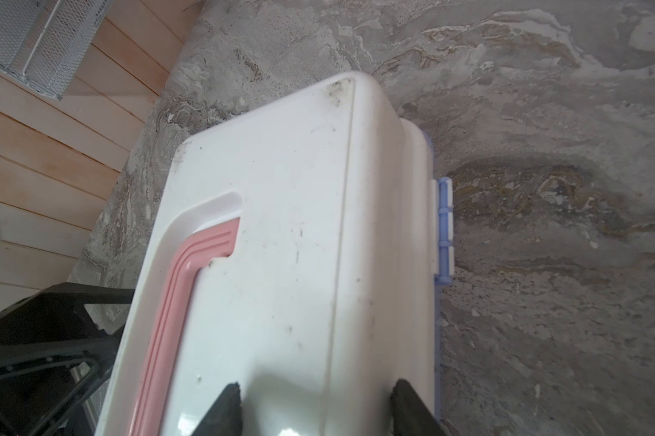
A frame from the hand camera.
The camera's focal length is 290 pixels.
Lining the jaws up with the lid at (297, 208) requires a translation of 0.3cm to the left and 4.8cm up.
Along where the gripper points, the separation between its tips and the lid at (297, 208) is 3.9cm.
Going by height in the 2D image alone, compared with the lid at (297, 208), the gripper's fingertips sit lower.
